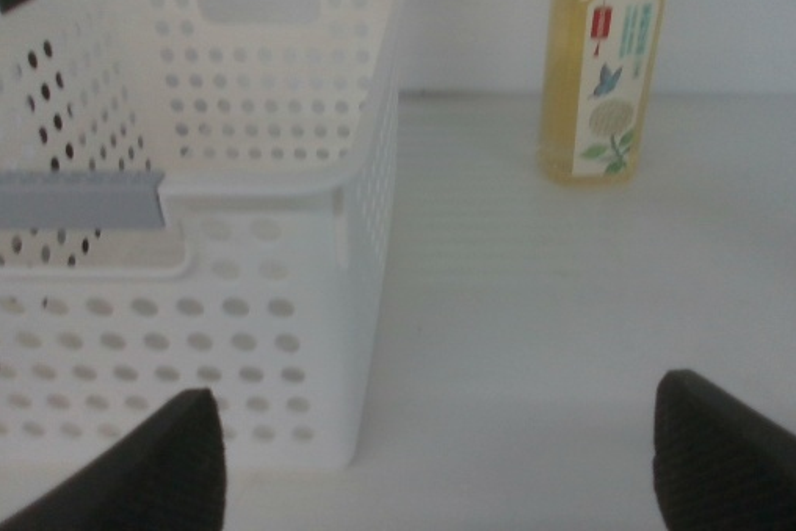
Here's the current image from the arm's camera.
Vertical direction in the photo, the dustbin at x=237, y=282 to the tea bottle at x=604, y=74: up.
As seen in the photo, from the gripper the tea bottle at x=604, y=74 is off to the right.
to line up with the gripper, the dustbin at x=237, y=282 should go in the frame to the right.
In distance from the camera, the tea bottle at x=604, y=74 compared with the dustbin at x=237, y=282 is farther.
